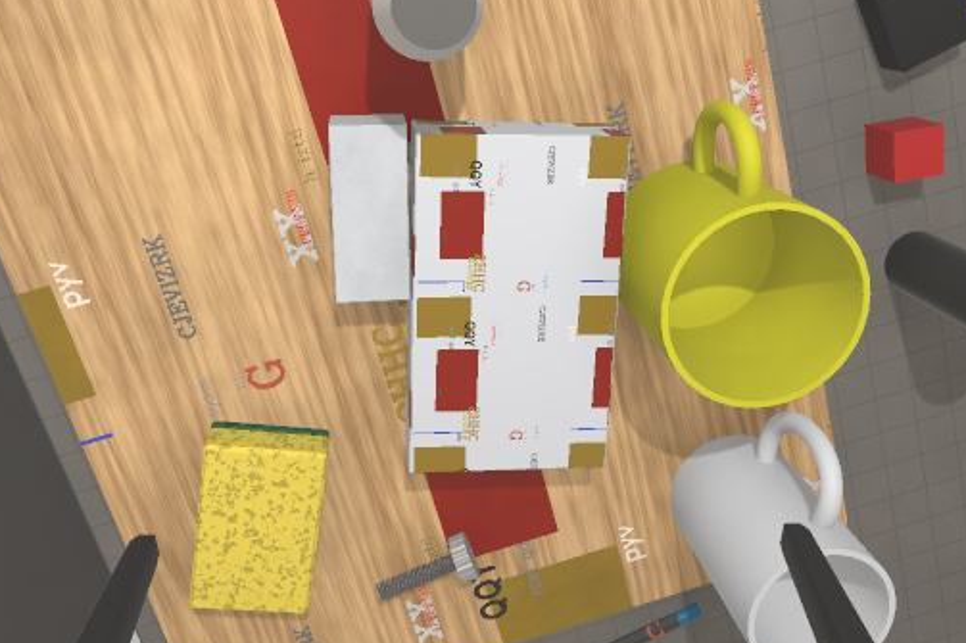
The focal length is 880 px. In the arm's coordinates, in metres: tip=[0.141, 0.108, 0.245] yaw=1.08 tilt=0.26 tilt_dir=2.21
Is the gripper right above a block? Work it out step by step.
Block: at (369, 208)
Spot straight below the gripper: (398, 176)
Gap right in the picture ≈ -0.014 m
Gap up in the picture ≈ -0.014 m
Picture right, in the arm's axes = (cos(yaw), sin(yaw)) = (cos(1.08), sin(1.08)) = (0.471, 0.882)
Picture up, in the arm's axes = (-sin(yaw), cos(yaw)) = (-0.882, 0.471)
Move = gap right × picture right + gap up × picture up = -0.014 × (0.471, 0.882) + (-0.014) × (-0.882, 0.471) = (0.006, -0.019) m
New position = tip + move = (0.141, 0.108) + (0.006, -0.019) = (0.147, 0.089) m
Distance to move = √(0.006² + (-0.019)²) = 0.01992 m
Lined up (within 0.02 m)? 0.01992 < 0.02, so yes
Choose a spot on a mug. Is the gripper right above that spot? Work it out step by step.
Mug: at (746, 279)
Spot straight below the gripper: (398, 176)
Gap right in the picture ≈ 0.178 m
Gap up in the picture ≈ -0.069 m
Picture right, in the arm's axes = (cos(yaw), sin(yaw)) = (cos(1.08), sin(1.08)) = (0.471, 0.882)
Picture up, in the arm's axes = (-sin(yaw), cos(yaw)) = (-0.882, 0.471)
Move = gap right × picture right + gap up × picture up = 0.178 × (0.471, 0.882) + (-0.069) × (-0.882, 0.471) = (0.145, 0.124) m
New position = tip + move = (0.141, 0.108) + (0.145, 0.124) = (0.286, 0.232) m
Distance to move = √(0.145² + 0.124²) = 0.191 m
Lined up (within 0.02 m)? 0.191 ≥ 0.02, so no
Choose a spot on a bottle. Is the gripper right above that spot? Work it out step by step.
Bottle: at (427, 2)
Spot straight below the gripper: (398, 176)
Gap right in the picture ≈ 0.010 m
Gap up in the picture ≈ 0.076 m
Picture right, in the arm's axes = (cos(yaw), sin(yaw)) = (cos(1.08), sin(1.08)) = (0.471, 0.882)
Picture up, in the arm's axes = (-sin(yaw), cos(yaw)) = (-0.882, 0.471)
Move = gap right × picture right + gap up × picture up = 0.010 × (0.471, 0.882) + 0.076 × (-0.882, 0.471) = (-0.062, 0.045) m
New position = tip + move = (0.141, 0.108) + (-0.062, 0.045) = (0.079, 0.153) m
Distance to move = √((-0.062)² + 0.045²) = 0.077 m
Lined up (within 0.02 m)? 0.077 ≥ 0.02, so no
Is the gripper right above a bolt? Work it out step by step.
Bolt: at (434, 569)
Spot straight below the gripper: (398, 176)
Gap right in the picture ≈ 0.011 m
Gap up in the picture ≈ -0.216 m
Picture right, in the arm's axes = (cos(yaw), sin(yaw)) = (cos(1.08), sin(1.08)) = (0.471, 0.882)
Picture up, in the arm's axes = (-sin(yaw), cos(yaw)) = (-0.882, 0.471)
Move = gap right × picture right + gap up × picture up = 0.011 × (0.471, 0.882) + (-0.216) × (-0.882, 0.471) = (0.196, -0.092) m
New position = tip + move = (0.141, 0.108) + (0.196, -0.092) = (0.337, 0.016) m
Distance to move = √(0.196² + (-0.092)²) = 0.217 m
Lined up (within 0.02 m)? 0.217 ≥ 0.02, so no
